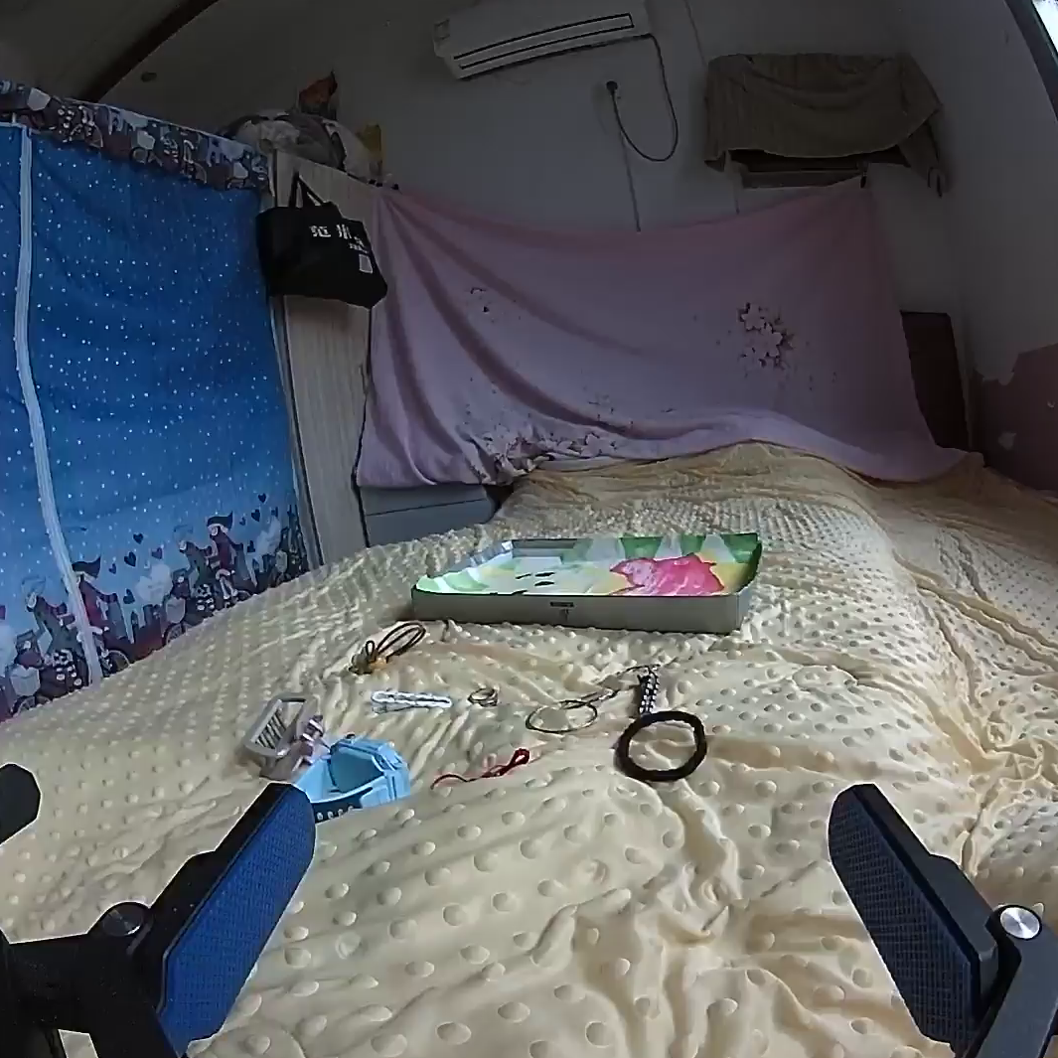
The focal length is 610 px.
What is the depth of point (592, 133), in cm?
165.3
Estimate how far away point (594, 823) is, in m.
0.28
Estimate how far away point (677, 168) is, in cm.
162.8
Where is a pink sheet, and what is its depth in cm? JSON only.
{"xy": [520, 350], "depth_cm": 178.6}
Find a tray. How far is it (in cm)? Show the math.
Pixel: (690, 578)
Edges: (417, 583), (752, 583)
Size in pixels = 752 − 417 = 335 px
Actual size ≈ 37.8 cm
Distance from the camera = focal length × actual size / size in pixels = 610 × 37.8 / 335 = 68.8 cm
